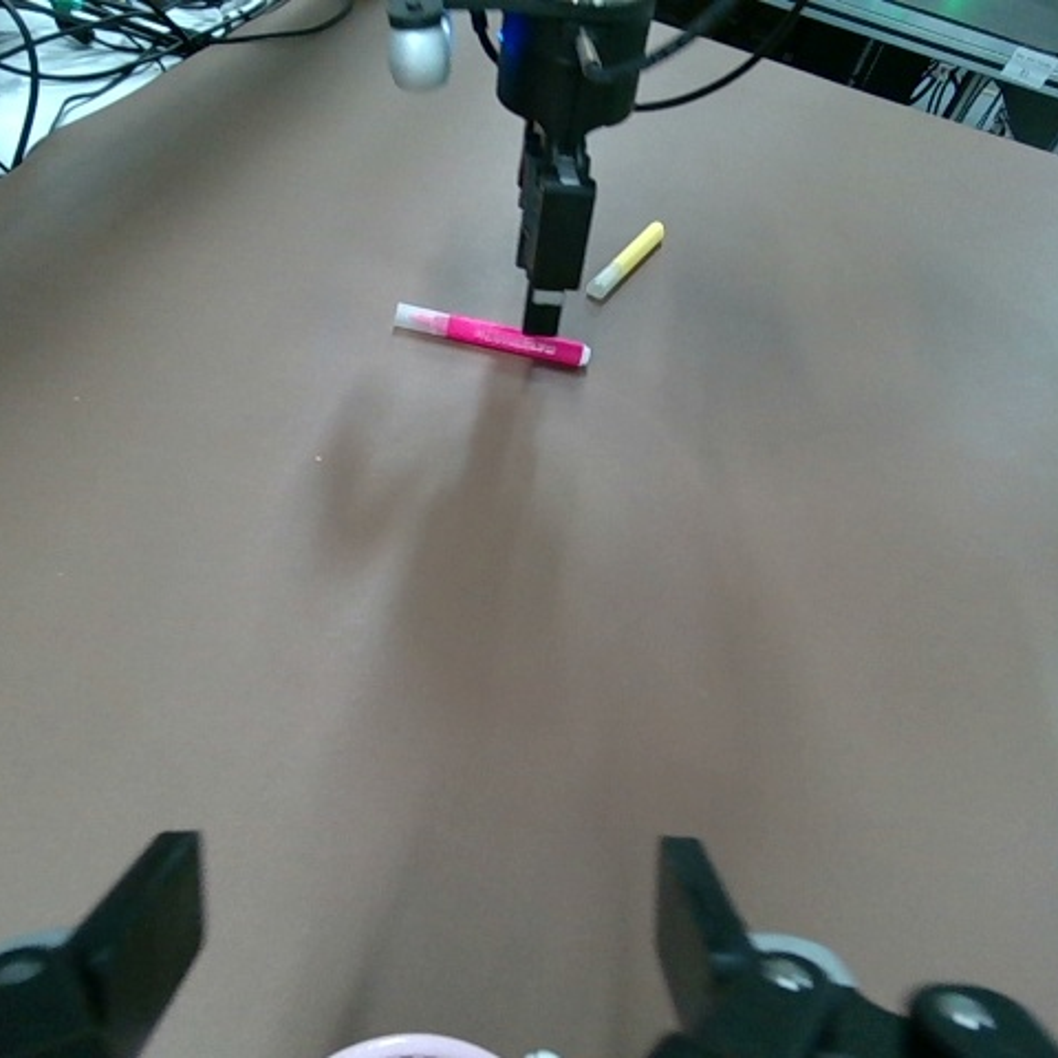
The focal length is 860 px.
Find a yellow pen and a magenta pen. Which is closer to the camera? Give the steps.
Yellow pen: at (651, 236), depth ≈ 71.1 cm
Magenta pen: at (461, 329), depth ≈ 57.4 cm
Comparison: 57.4 < 71.1
Closer to the camera: magenta pen
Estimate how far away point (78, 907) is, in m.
0.304
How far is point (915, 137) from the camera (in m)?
1.083
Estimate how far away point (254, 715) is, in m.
0.367
